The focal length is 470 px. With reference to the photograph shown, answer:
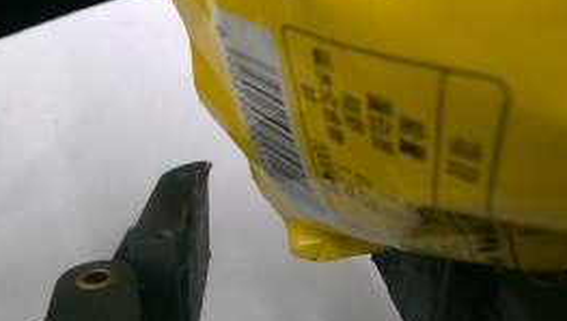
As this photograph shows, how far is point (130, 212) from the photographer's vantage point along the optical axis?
0.648 ft

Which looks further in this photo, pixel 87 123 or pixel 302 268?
pixel 87 123

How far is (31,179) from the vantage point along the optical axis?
0.694 ft

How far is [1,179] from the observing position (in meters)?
0.212

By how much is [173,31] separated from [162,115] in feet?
0.230

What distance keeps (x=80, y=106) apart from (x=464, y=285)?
0.719 ft

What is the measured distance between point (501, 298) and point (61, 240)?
0.174 m

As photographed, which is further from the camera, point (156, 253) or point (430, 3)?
point (156, 253)

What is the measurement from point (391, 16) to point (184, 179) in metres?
0.065

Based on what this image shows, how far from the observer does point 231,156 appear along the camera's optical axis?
214mm

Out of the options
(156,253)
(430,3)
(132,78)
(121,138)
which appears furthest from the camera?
(132,78)

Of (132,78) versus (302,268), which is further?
(132,78)

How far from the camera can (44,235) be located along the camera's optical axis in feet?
0.630

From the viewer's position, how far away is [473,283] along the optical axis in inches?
2.97

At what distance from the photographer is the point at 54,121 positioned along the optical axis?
235 mm

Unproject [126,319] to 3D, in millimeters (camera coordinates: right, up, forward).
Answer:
(-21, -21, 60)

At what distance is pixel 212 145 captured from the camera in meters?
0.219

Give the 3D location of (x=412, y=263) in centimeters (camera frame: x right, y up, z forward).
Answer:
(2.4, -2.0, 8.9)

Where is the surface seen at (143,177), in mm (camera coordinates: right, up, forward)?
(-64, -8, 209)

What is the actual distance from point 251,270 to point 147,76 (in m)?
0.132

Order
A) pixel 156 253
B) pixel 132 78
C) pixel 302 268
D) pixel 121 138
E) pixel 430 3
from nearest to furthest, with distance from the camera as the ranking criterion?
pixel 430 3
pixel 156 253
pixel 302 268
pixel 121 138
pixel 132 78

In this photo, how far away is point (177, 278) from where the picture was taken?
0.241 ft

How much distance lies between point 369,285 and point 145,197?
10.1 cm
